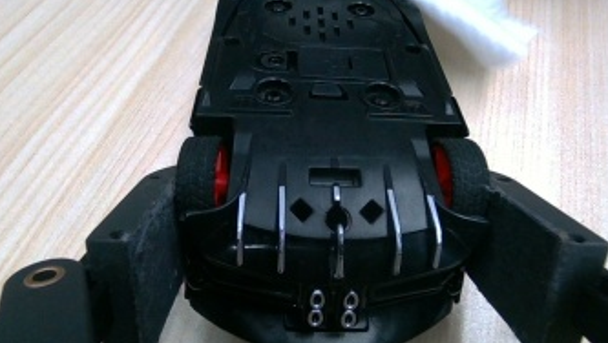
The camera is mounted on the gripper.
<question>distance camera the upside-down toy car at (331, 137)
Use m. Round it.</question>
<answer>Around 0.08 m.</answer>
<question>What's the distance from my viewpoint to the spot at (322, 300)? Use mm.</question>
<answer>Roughly 74 mm.</answer>
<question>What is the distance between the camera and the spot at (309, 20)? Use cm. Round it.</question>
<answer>11 cm from the camera.</answer>
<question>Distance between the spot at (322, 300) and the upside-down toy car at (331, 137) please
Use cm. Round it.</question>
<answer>I get 3 cm.</answer>
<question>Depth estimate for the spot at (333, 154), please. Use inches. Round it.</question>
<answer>About 3 in from the camera.</answer>
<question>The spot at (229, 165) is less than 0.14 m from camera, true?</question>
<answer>Yes.</answer>
